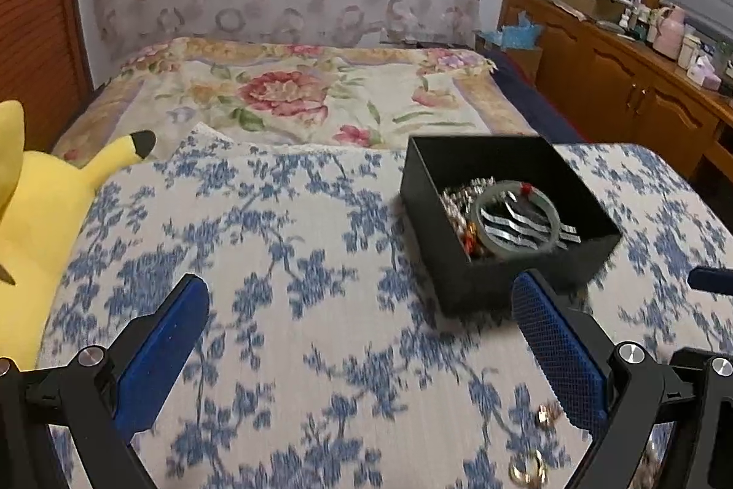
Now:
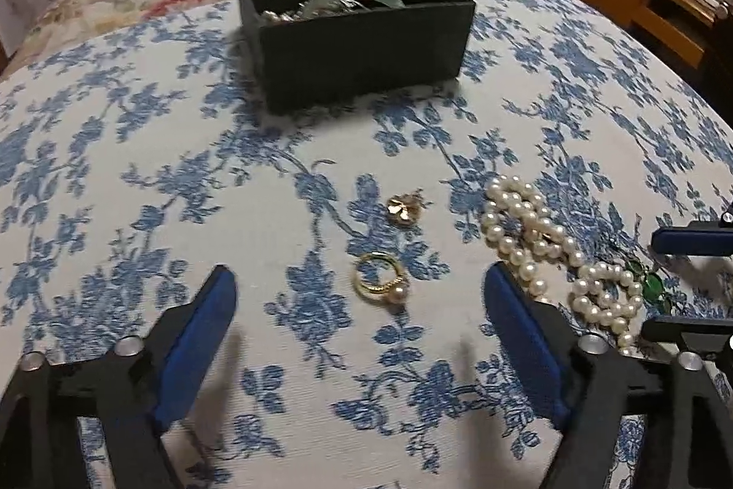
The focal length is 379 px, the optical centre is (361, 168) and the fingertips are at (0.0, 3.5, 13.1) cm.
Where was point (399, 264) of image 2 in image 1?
[540, 457]
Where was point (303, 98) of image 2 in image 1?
[471, 304]
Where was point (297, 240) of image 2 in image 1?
[472, 439]
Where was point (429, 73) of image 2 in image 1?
[571, 286]
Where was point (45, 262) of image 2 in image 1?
[222, 429]
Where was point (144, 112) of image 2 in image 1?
[316, 286]
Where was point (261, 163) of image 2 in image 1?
[441, 368]
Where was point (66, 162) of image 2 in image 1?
[233, 323]
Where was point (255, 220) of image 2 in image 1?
[439, 421]
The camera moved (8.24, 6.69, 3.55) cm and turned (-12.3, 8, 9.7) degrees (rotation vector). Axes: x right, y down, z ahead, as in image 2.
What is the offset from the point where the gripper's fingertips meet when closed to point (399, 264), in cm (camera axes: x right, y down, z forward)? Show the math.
Match in image 1: (540, 457)
Lens distortion: too large to triangulate
Estimated depth: about 15.3 cm
Right of the camera = (x - centre x) * depth / focal length = (399 - 361) * 15.3 / 379 = 1.5 cm
Down from the camera = (y - centre y) * depth / focal length = (264 - 168) * 15.3 / 379 = 3.9 cm
Offset = (right, down, depth) - fingertips = (1.5, 3.9, 15.3) - (0.0, 3.5, 13.1) = (1.5, 0.4, 2.2) cm
Between the fingers? no
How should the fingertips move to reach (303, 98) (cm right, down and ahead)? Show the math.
Match in image 1: (471, 304)
Lens distortion: too large to triangulate
Estimated depth: about 20.8 cm
Right of the camera = (x - centre x) * depth / focal length = (303 - 361) * 20.8 / 379 = -3.2 cm
Down from the camera = (y - centre y) * depth / focal length = (98 - 168) * 20.8 / 379 = -3.8 cm
Offset = (right, down, depth) - fingertips = (-3.2, -3.8, 20.8) - (0.0, 3.5, 13.1) = (-3.2, -7.3, 7.7) cm
Between the fingers? no
